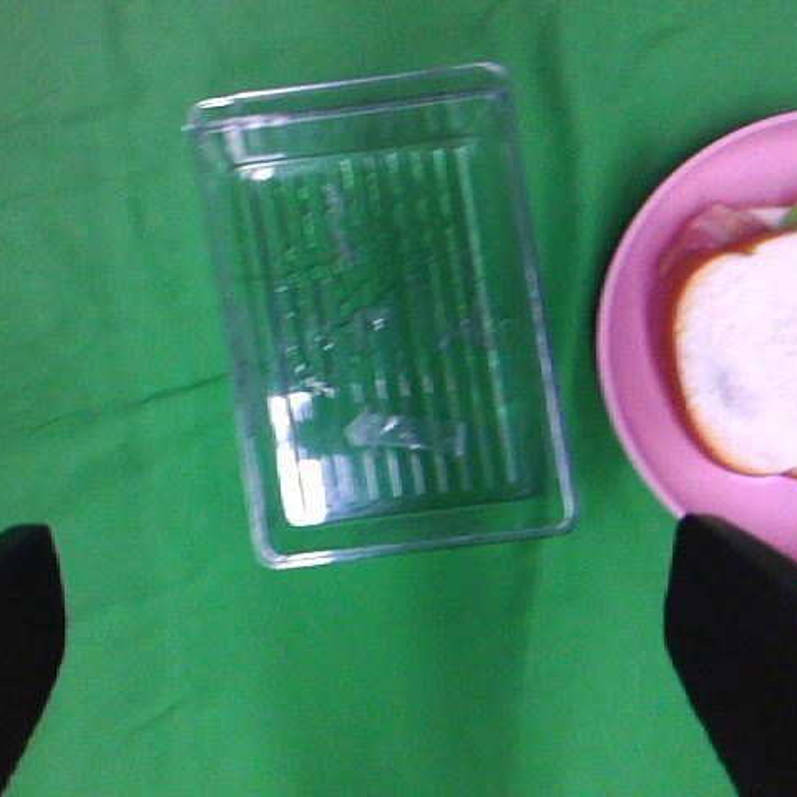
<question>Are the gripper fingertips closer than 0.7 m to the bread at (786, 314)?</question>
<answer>Yes.</answer>
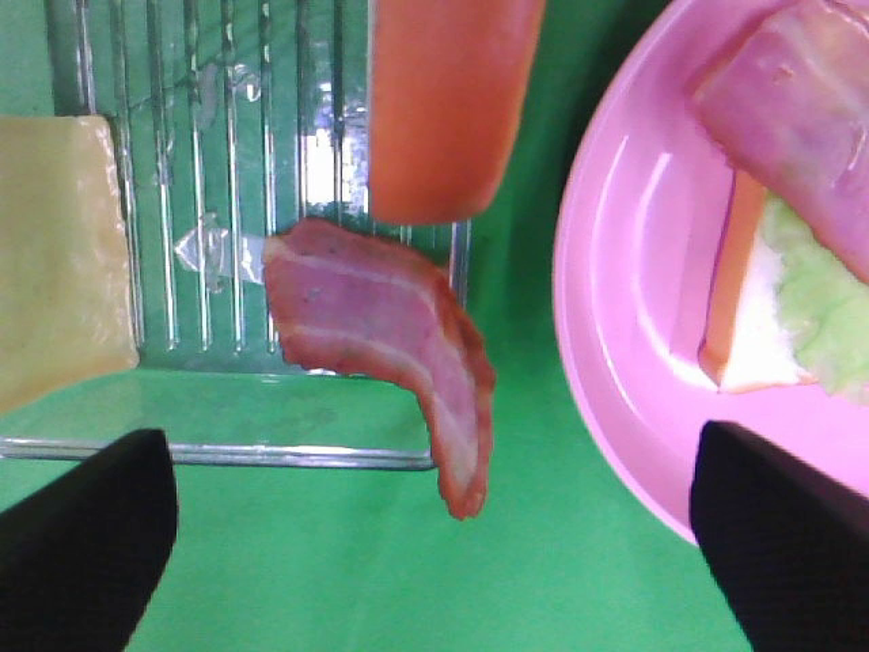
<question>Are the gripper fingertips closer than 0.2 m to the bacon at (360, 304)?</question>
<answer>Yes.</answer>
